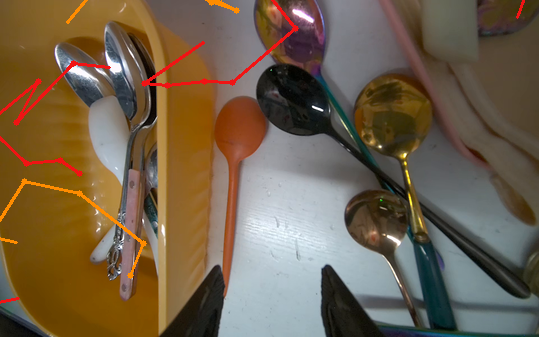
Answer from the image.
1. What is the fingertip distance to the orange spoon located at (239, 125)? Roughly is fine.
9 cm.
